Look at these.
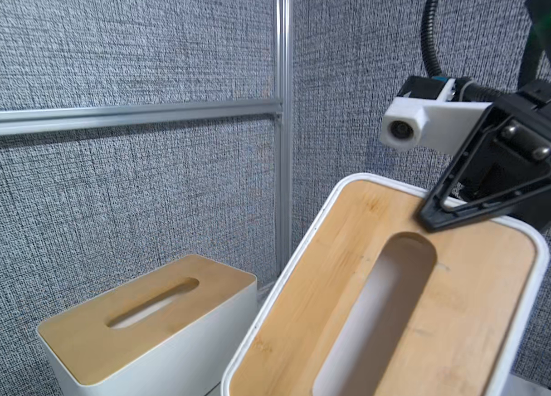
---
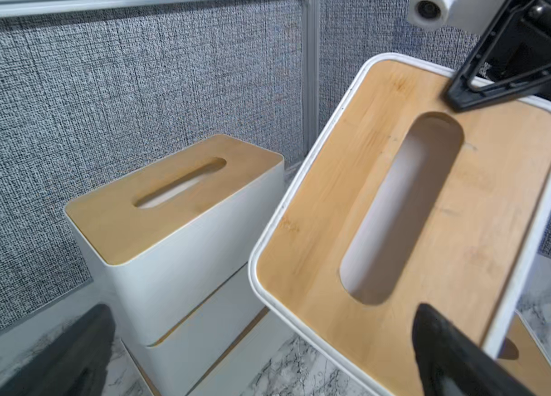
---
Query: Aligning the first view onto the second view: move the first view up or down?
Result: up
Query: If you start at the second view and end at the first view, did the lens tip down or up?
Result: up
